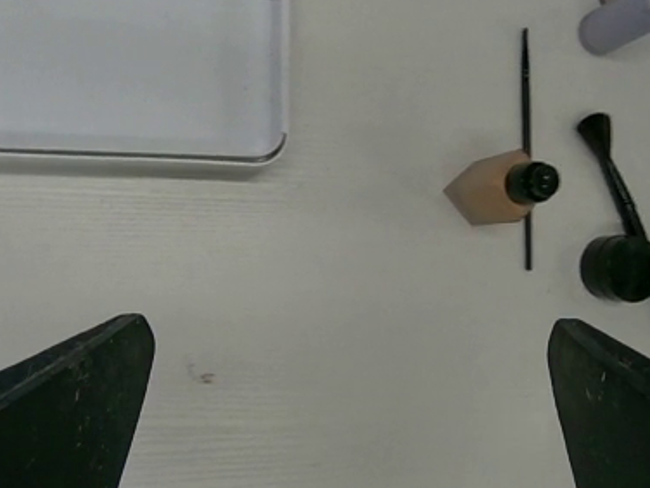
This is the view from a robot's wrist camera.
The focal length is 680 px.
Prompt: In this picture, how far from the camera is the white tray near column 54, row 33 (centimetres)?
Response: About 38.3 centimetres

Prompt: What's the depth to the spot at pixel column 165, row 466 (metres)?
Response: About 0.398 metres

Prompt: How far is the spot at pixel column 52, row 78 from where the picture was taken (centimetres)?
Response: About 38.3 centimetres

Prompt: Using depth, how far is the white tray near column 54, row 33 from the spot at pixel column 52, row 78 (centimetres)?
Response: About 2.5 centimetres

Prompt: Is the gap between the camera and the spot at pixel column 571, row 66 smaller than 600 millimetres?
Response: Yes

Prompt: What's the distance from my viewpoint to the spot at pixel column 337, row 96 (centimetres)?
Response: About 42.0 centimetres

